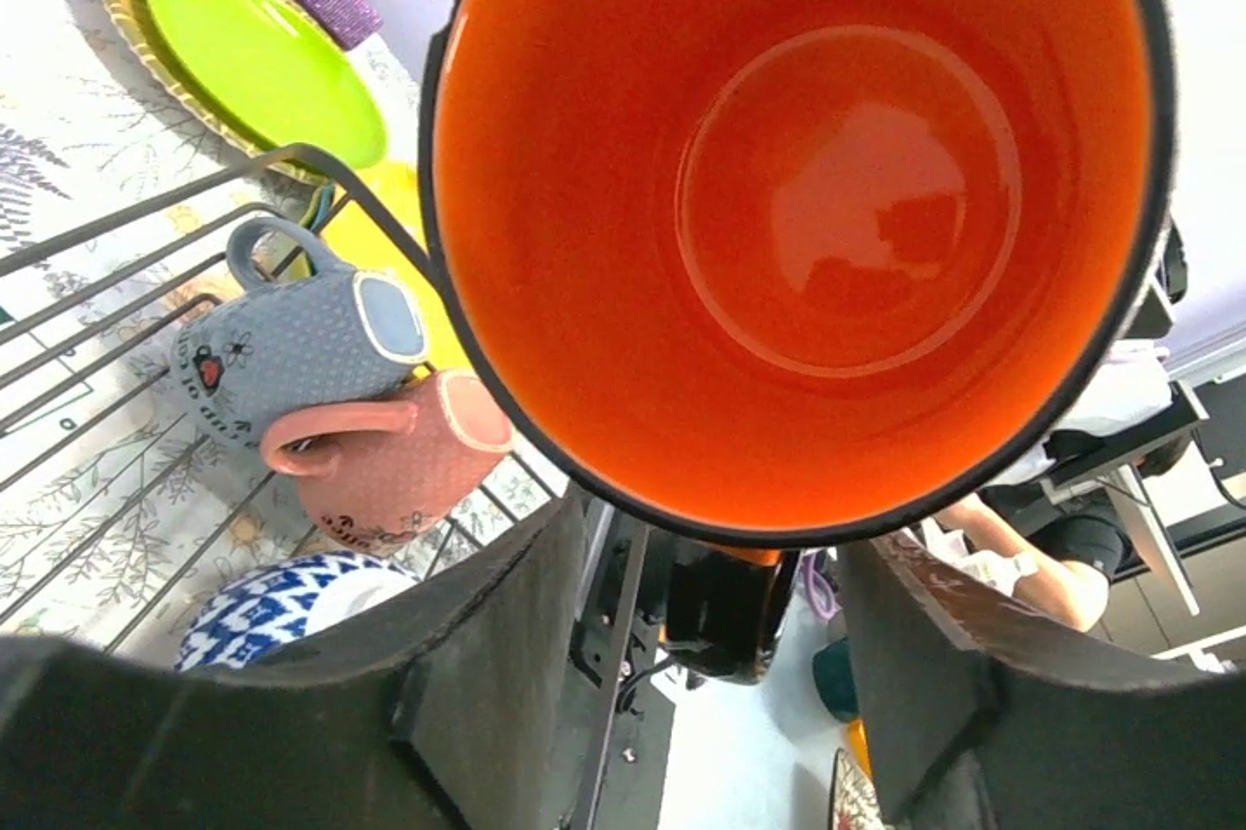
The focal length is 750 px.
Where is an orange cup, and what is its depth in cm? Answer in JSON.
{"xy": [797, 205], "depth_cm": 14.6}
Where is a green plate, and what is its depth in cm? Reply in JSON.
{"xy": [261, 58], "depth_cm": 46.4}
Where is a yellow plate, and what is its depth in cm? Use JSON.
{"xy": [353, 235], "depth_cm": 43.7}
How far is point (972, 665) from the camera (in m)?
0.069
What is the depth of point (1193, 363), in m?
0.776
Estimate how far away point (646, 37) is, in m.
0.124
